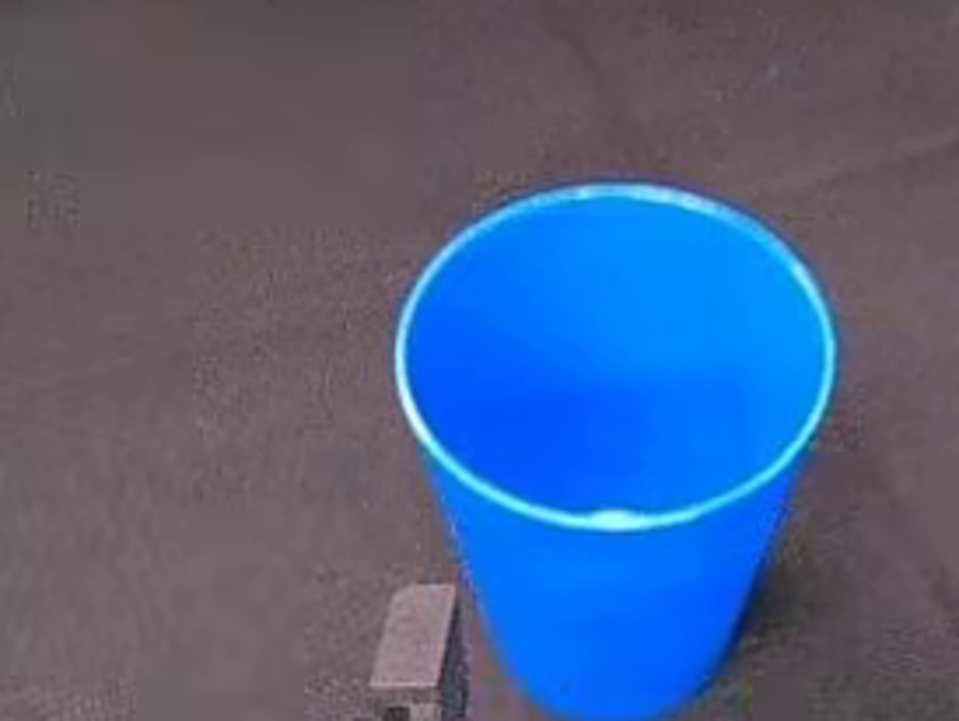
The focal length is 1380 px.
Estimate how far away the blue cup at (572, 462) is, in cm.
23.4
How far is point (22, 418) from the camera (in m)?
0.288
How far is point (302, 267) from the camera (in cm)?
32.0
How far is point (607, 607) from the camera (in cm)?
20.0
